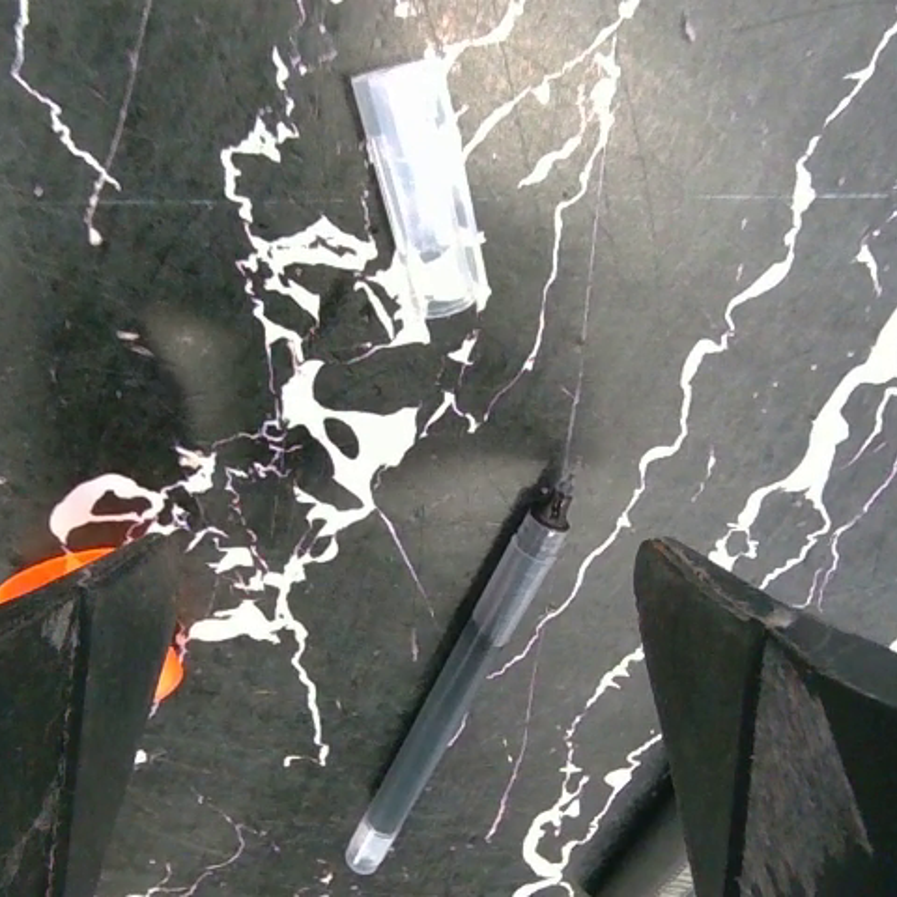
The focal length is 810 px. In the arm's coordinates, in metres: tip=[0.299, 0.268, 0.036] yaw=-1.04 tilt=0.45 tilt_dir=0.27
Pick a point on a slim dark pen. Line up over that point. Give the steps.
Slim dark pen: pixel (466, 681)
Spot straight below the gripper: (394, 501)
Error right in the picture ≈ 0.014 m
Error up in the picture ≈ -0.044 m
Picture right, in the arm's axes = (cos(yaw), sin(yaw)) = (cos(-1.04), sin(-1.04)) = (0.506, -0.862)
Picture up, in the arm's axes = (-sin(yaw), cos(yaw)) = (0.862, 0.506)
Move = error right × picture right + error up × picture up = 0.014 × (0.506, -0.862) + (-0.044) × (0.862, 0.506) = (-0.031, -0.034) m
Goal = tip + move = (0.299, 0.268) + (-0.031, -0.034) = (0.268, 0.234) m
Distance to move = √((-0.031)² + (-0.034)²) = 0.046 m
Lined up to begin with (within 0.02 m)? 0.046 ≥ 0.02, so no
